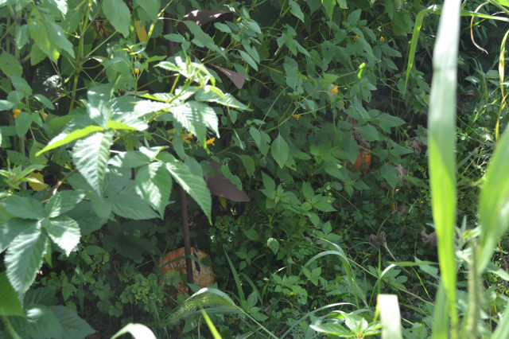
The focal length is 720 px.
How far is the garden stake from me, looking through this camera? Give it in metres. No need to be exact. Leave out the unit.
1.9
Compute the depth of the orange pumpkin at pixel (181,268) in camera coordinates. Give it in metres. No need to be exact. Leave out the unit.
2.1
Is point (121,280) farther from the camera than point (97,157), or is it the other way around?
point (121,280)
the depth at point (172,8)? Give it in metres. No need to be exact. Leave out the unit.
1.8
